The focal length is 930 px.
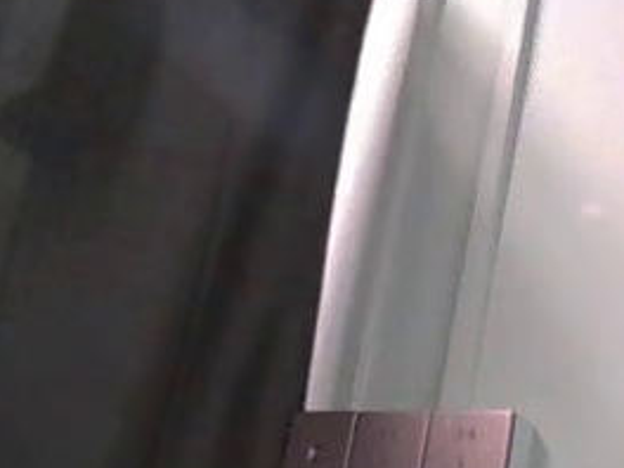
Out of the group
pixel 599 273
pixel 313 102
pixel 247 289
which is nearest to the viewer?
pixel 599 273

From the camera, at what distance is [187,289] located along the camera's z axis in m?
0.966

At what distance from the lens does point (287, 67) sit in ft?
3.585

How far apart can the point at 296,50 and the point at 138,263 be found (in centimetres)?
32.8

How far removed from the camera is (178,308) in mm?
955

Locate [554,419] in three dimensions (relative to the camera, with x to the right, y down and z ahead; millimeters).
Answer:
(217, 166, 809)

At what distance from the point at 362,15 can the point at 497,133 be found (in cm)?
26.4

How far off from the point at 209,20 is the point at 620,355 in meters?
0.568

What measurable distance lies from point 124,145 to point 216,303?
184 mm

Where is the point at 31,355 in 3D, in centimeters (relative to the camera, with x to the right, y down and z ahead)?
(-25.8, 11.4, 87.8)

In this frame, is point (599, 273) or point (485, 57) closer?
point (599, 273)

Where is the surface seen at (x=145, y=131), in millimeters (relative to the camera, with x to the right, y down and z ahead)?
(-168, -103, 980)

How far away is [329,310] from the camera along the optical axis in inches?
40.70

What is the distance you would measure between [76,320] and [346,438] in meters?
0.283

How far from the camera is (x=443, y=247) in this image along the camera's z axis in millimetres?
984

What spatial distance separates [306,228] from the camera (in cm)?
105.4

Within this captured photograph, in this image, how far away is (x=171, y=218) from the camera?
0.976 m

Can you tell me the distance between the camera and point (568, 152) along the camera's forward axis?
92.9 centimetres

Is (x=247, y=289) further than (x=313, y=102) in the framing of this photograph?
No

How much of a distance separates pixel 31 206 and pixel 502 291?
1.501 feet

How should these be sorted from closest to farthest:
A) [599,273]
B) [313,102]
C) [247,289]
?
[599,273], [247,289], [313,102]

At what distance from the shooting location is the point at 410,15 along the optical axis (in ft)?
3.895
